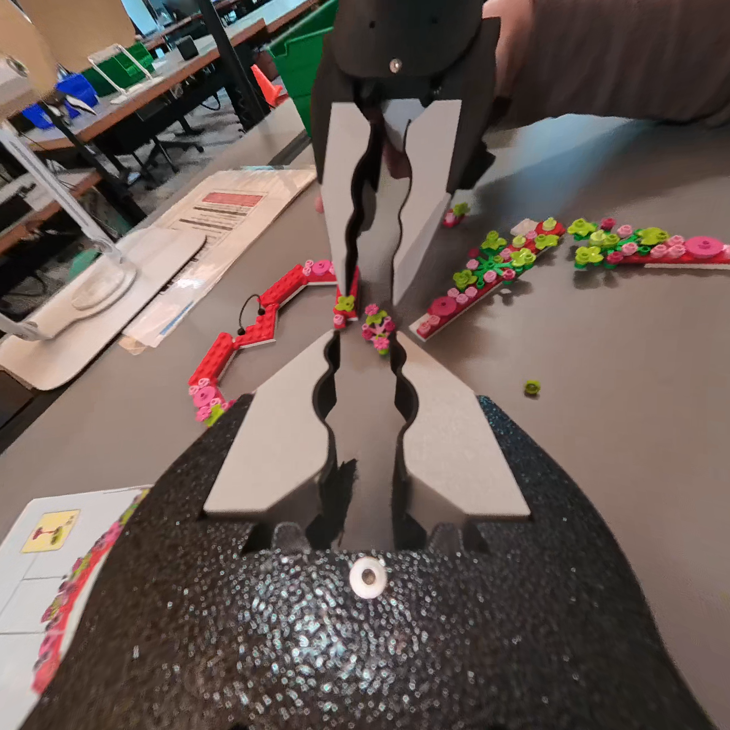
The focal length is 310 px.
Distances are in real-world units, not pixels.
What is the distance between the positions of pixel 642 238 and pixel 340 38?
8.02 inches

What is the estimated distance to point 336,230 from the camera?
0.180 metres

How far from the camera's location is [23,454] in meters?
0.243

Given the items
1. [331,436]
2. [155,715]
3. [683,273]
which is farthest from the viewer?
[683,273]

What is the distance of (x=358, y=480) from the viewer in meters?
0.164

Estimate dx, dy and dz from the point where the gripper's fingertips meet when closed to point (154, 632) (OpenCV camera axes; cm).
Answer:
(-3.0, 5.3, -10.8)

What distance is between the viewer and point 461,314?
206 millimetres

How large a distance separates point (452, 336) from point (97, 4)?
1987 mm

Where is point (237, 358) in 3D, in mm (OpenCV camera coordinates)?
(-99, -5, 239)

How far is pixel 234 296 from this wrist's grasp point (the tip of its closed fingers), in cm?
18.8

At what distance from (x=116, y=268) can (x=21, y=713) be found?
37.4 centimetres

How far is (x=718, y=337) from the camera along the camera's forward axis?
0.155 m

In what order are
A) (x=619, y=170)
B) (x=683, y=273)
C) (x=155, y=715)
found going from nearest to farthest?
(x=155, y=715), (x=683, y=273), (x=619, y=170)

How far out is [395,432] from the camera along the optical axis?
0.568 ft

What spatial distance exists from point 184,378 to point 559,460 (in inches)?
10.11

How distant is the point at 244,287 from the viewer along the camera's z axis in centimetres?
29.0

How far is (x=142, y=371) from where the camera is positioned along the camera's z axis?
26.2 cm

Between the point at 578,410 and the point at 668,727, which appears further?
the point at 578,410

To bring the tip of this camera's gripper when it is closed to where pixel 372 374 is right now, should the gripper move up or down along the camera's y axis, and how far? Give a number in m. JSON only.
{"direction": "down", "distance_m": 0.021}

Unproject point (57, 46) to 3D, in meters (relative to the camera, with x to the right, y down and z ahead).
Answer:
(-1.147, -1.186, 1.141)

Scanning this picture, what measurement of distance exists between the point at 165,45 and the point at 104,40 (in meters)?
3.597

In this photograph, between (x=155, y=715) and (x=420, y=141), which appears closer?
(x=155, y=715)

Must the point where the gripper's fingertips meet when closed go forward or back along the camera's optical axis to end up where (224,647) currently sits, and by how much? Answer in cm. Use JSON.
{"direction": "back", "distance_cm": 11.0}

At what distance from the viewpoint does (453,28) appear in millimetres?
141

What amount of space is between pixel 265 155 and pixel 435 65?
1.344 ft

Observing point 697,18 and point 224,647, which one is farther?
point 697,18

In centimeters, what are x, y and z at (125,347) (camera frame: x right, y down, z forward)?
(-22.4, -1.6, 28.7)
